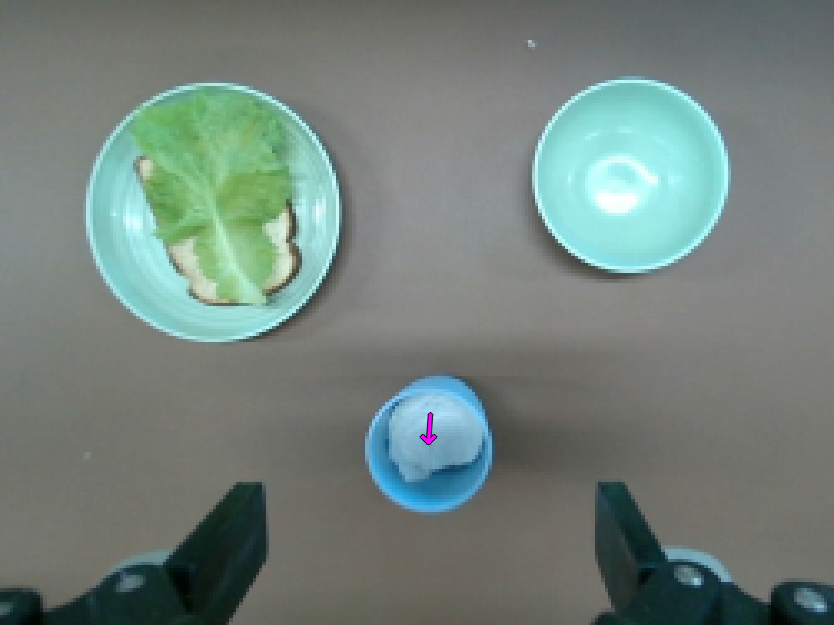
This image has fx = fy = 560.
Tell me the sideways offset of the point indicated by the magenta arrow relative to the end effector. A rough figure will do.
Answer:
About 2 cm to the left, I think.
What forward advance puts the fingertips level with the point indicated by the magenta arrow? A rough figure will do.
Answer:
Roughly 21 cm ahead of the tips.
